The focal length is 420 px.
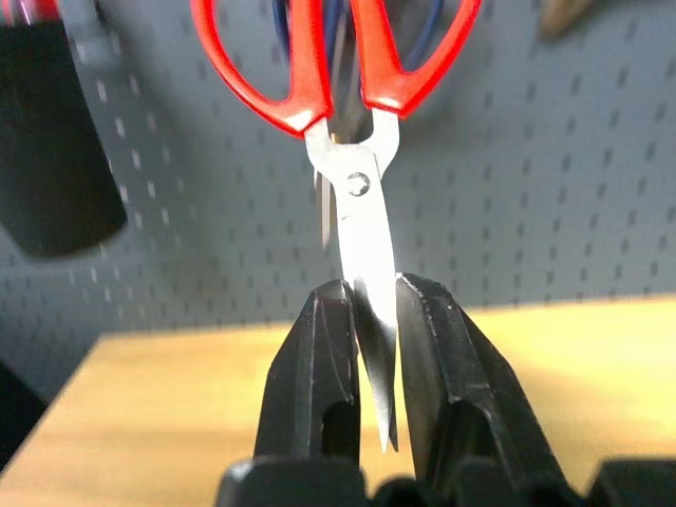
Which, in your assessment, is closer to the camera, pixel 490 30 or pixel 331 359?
pixel 331 359

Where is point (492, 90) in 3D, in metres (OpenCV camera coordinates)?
(0.093, -0.099, 0.248)

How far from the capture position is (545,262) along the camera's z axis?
0.316 m

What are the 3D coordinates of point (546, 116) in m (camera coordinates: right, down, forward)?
(0.127, -0.085, 0.253)

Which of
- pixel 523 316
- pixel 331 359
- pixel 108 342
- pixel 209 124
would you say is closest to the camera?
pixel 331 359

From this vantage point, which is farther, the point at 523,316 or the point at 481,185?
the point at 523,316

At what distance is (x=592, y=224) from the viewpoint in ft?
0.960

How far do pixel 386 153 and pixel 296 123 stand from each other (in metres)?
0.027

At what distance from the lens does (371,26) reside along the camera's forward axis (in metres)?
0.117

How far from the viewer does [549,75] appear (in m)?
0.239

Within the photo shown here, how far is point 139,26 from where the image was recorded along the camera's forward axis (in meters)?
0.248

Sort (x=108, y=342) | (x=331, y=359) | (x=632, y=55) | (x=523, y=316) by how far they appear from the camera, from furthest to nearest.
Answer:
(x=108, y=342), (x=523, y=316), (x=632, y=55), (x=331, y=359)

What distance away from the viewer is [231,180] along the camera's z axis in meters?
0.307

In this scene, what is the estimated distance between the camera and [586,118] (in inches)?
9.86

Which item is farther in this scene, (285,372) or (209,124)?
(209,124)

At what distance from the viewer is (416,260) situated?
331 mm

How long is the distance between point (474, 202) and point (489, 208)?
0.012m

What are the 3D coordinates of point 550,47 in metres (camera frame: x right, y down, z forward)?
(0.119, -0.116, 0.230)

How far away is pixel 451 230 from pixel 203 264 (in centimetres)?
21.1

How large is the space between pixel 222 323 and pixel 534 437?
37.0 cm

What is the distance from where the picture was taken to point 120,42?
25.5 centimetres

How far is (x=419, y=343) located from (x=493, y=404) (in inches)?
0.74

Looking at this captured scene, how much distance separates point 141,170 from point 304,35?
23.9cm
